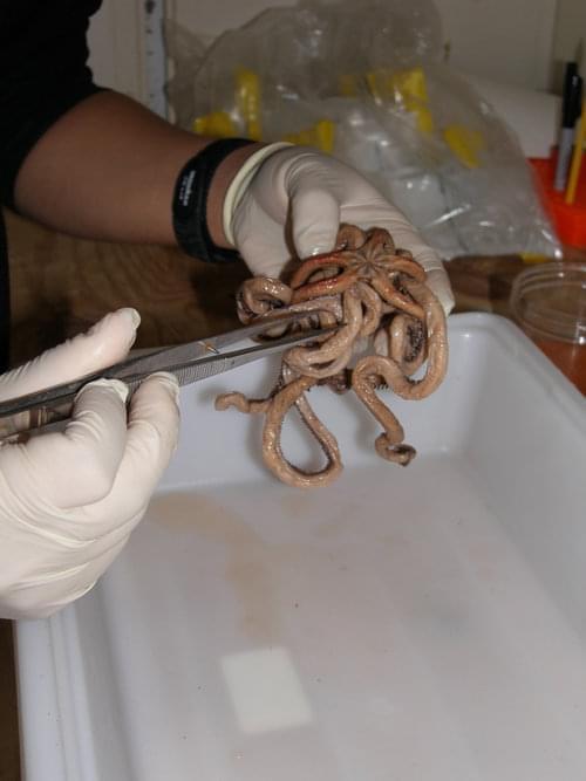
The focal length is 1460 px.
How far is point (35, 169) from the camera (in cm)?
88.3
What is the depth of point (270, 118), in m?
1.103
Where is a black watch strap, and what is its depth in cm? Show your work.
Pixel: (198, 201)
Edge pixels: (193, 257), (209, 144)
Apparent size = sqrt((209 - 193)^2 + (257 - 144)^2) = 114 px
True size: about 6.6 cm
Depth = focal length * true size / apparent size = 1460 * 6.6 / 114 = 84.5 cm
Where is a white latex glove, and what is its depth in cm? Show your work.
Pixel: (313, 212)
Edge pixels: (229, 189), (442, 264)
Apparent size = sqrt((442 - 229)^2 + (264 - 189)^2) = 226 px
True size: about 12.3 cm
Depth = focal length * true size / apparent size = 1460 * 12.3 / 226 = 79.5 cm
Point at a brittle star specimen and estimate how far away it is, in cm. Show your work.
Pixel: (333, 361)
Edge pixels: (286, 483), (392, 239)
Apparent size = sqrt((392 - 286)^2 + (483 - 239)^2) = 266 px
True size: about 12.9 cm
Depth = focal length * true size / apparent size = 1460 * 12.9 / 266 = 70.8 cm
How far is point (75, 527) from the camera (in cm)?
61.8
